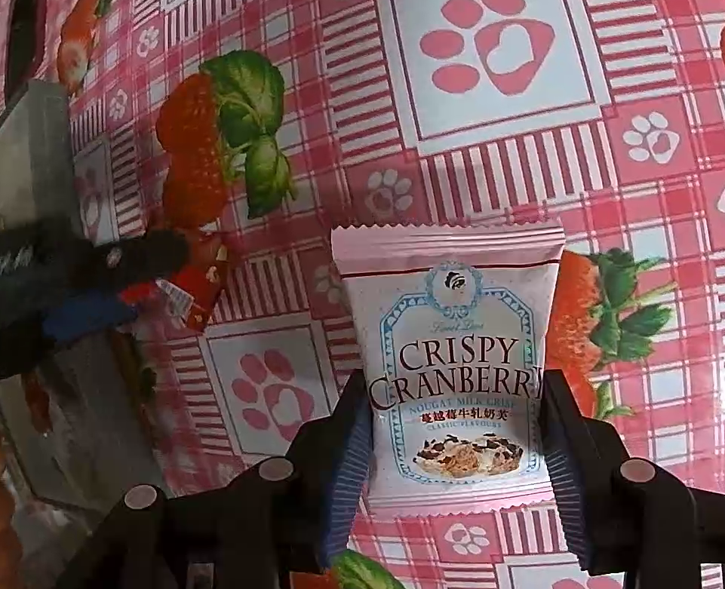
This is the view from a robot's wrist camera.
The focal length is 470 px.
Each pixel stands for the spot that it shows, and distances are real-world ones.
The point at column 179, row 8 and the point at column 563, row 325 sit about 24 centimeters from each other.
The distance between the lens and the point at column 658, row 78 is 12 centimeters.
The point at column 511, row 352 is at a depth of 10 centimeters.
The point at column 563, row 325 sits 15 centimeters from the camera.
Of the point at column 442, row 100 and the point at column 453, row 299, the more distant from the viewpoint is the point at column 442, row 100.
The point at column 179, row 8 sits 20 centimeters from the camera.
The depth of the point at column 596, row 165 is 14 centimeters.
